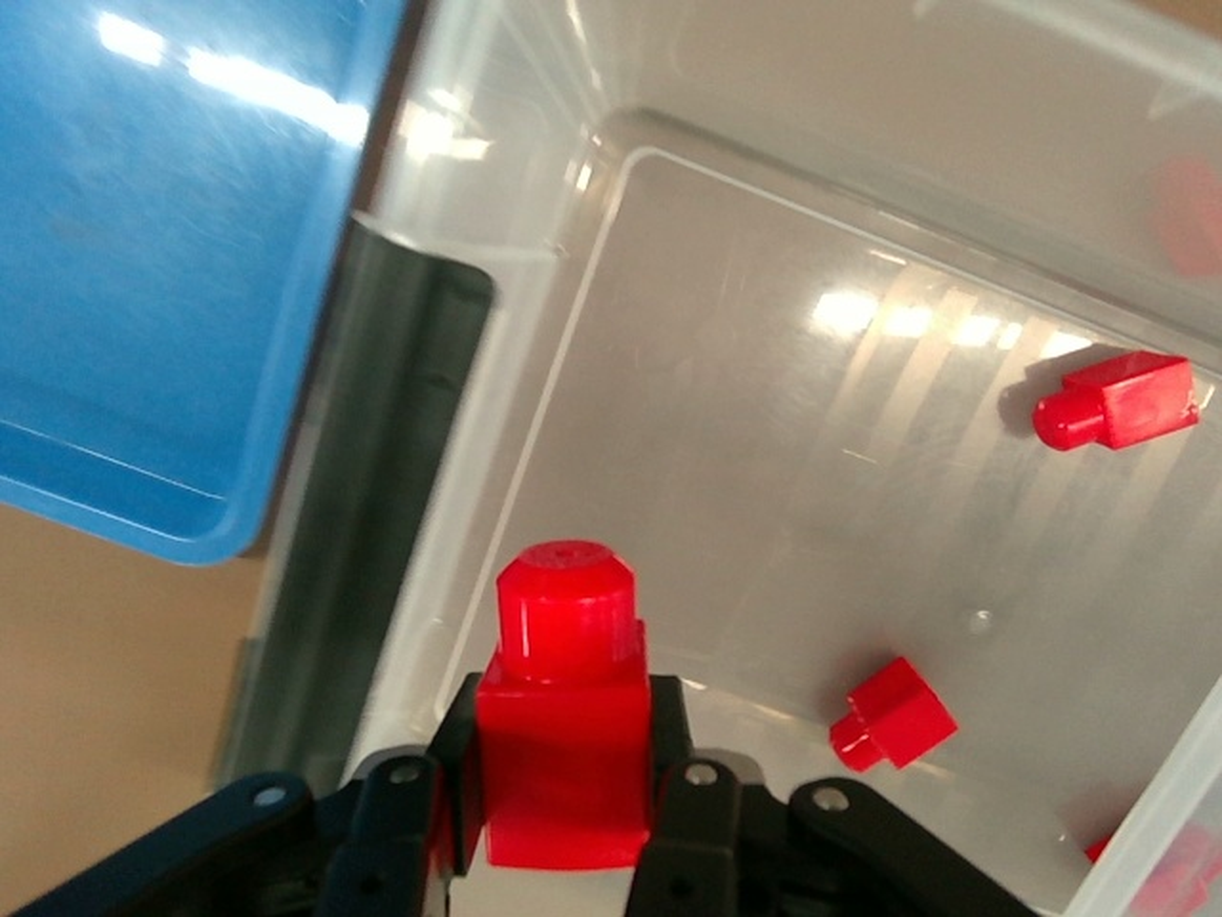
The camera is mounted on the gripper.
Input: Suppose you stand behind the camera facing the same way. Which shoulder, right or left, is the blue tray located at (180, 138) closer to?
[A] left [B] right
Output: [A] left
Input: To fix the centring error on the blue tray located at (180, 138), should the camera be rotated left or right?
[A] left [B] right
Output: [A] left
